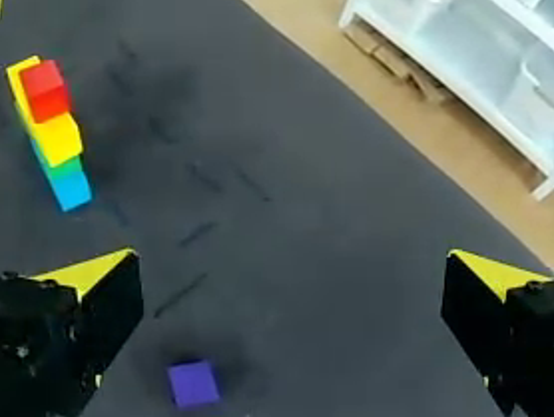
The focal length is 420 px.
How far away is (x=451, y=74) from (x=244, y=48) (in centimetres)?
124.7

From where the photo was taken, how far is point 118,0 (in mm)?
472

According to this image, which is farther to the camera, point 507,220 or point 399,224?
point 507,220

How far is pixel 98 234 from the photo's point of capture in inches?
13.32

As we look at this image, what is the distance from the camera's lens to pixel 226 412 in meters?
0.296

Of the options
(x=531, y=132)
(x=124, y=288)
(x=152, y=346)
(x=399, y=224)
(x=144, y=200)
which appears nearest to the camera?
(x=124, y=288)

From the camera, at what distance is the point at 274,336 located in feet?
1.095

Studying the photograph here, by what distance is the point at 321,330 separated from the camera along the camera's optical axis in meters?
0.344

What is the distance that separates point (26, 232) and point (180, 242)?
137 millimetres

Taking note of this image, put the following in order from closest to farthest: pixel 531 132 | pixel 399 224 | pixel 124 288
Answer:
pixel 124 288 → pixel 399 224 → pixel 531 132

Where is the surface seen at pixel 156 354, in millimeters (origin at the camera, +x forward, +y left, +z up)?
(306, 93, -116)

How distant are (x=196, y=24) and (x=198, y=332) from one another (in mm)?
363

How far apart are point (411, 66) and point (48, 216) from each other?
159.3cm

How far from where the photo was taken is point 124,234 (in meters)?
0.345

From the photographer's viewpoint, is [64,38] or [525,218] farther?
[525,218]

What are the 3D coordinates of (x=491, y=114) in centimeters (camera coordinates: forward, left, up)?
(142.7, -81.4, 32.7)

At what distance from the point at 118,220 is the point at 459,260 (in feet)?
0.995

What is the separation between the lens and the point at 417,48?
4.902 feet

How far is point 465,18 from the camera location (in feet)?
5.442

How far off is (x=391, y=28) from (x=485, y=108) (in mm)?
499

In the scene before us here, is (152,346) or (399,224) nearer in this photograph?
(152,346)

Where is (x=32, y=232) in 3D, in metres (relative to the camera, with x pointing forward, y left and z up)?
(0.322, 0.209, -0.032)

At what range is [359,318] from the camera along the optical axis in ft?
1.167
